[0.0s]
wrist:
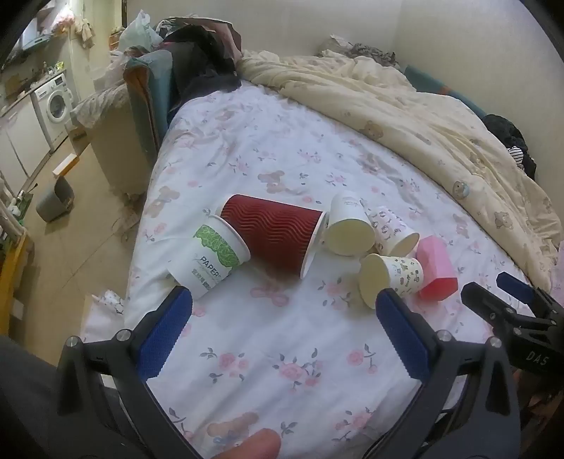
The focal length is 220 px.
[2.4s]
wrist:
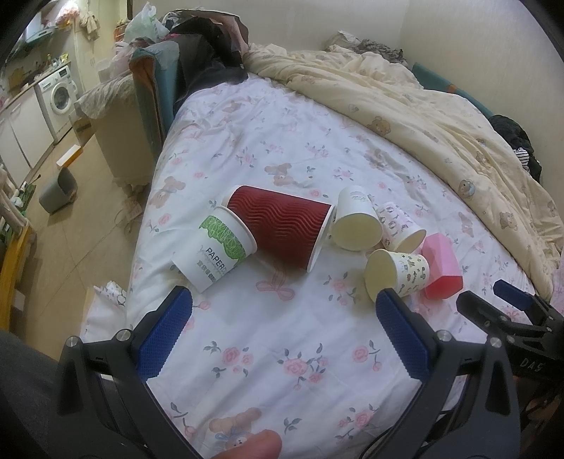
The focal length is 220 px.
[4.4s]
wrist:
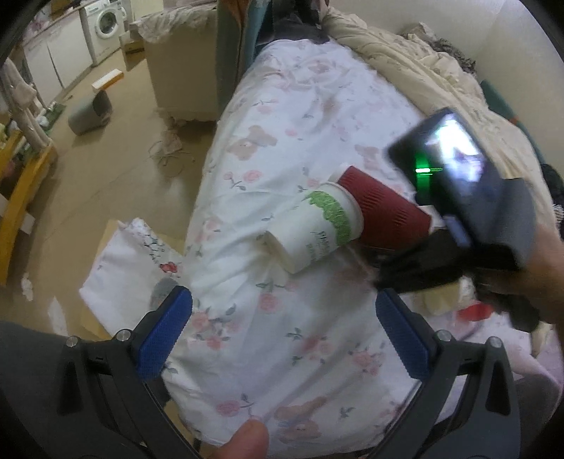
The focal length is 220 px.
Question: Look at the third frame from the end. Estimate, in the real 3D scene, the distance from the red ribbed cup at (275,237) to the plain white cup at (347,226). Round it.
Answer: Measured point to point, the red ribbed cup at (275,237) and the plain white cup at (347,226) are 4 inches apart.

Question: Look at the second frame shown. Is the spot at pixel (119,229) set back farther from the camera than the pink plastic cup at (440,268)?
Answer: yes

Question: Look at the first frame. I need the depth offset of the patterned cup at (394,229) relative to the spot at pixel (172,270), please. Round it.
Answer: The depth gap between the spot at pixel (172,270) and the farther patterned cup at (394,229) is 3 inches.

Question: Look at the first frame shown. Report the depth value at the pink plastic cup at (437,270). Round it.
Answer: Relative to the camera, the pink plastic cup at (437,270) sits at a depth of 10 inches.

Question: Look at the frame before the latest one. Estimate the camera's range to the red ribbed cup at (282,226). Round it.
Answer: From where the picture was taken, the red ribbed cup at (282,226) is about 9 inches away.

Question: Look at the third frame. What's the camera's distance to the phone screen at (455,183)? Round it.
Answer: The distance from the camera to the phone screen at (455,183) comes out to 4 inches.

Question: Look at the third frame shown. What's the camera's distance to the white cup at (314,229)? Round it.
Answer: From the lens, the white cup at (314,229) is about 8 inches away.

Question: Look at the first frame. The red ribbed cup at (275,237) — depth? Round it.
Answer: The red ribbed cup at (275,237) is at a depth of 9 inches.

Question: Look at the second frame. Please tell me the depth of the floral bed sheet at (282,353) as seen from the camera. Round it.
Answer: The range from the camera to the floral bed sheet at (282,353) is 8 inches.

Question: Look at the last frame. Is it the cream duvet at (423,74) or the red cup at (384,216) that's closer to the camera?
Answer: Comparing the cream duvet at (423,74) and the red cup at (384,216), the smaller distance from the camera belongs to the red cup.

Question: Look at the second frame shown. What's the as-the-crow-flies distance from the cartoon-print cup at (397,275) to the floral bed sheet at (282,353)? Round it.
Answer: The actual distance between the cartoon-print cup at (397,275) and the floral bed sheet at (282,353) is close to 6 inches.

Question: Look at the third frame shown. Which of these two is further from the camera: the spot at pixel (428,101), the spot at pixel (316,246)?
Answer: Between the spot at pixel (428,101) and the spot at pixel (316,246), the object deeper in the scene is the spot at pixel (428,101).

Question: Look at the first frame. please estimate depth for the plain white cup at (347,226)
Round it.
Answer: Looking through the camera, the plain white cup at (347,226) is about 11 inches away.

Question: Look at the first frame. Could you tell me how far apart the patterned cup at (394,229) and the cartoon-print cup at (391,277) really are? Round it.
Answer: Straight-line distance, the patterned cup at (394,229) to the cartoon-print cup at (391,277): 3 inches.

